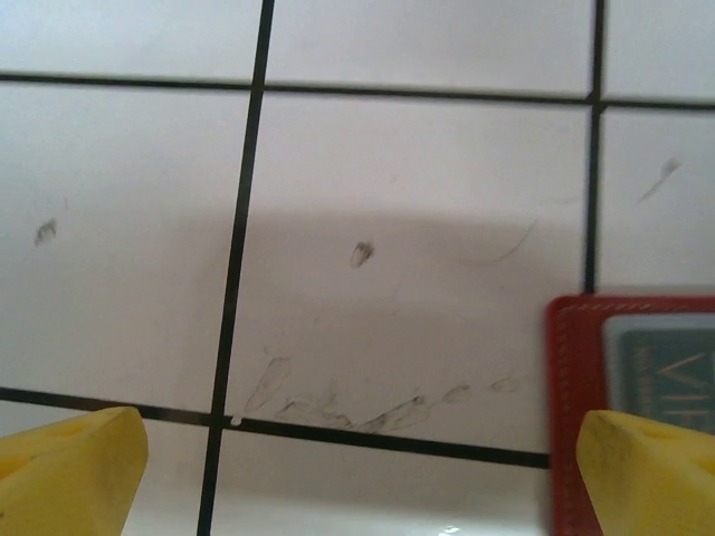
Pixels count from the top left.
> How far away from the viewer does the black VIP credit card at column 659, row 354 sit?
Depth: 4.2 inches.
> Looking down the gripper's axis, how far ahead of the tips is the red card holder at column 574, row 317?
That'd be 1.2 inches.
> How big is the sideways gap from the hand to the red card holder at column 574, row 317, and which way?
Around 2.2 inches right.
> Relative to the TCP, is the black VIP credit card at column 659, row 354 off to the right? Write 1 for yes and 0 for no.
1
